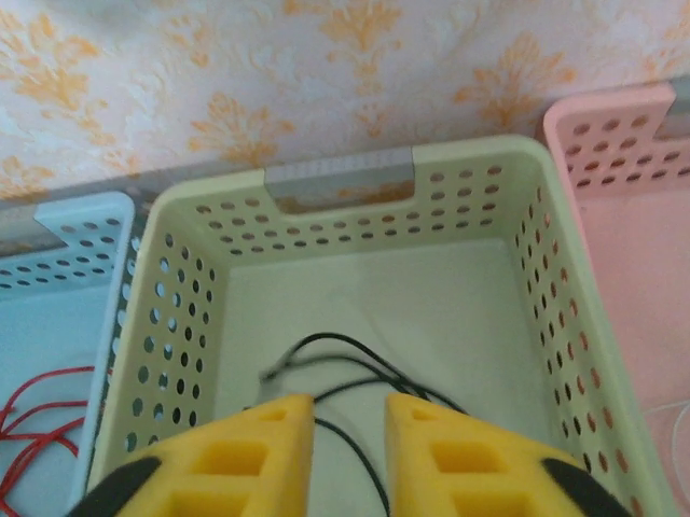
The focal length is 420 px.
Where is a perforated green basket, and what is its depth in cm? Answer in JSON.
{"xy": [464, 280], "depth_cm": 26.4}
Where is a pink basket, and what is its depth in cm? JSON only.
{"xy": [626, 172], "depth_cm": 25.4}
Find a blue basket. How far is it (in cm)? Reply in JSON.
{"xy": [66, 248], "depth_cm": 26.8}
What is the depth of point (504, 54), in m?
0.196
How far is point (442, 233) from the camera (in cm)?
26.7
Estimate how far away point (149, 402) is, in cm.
20.1
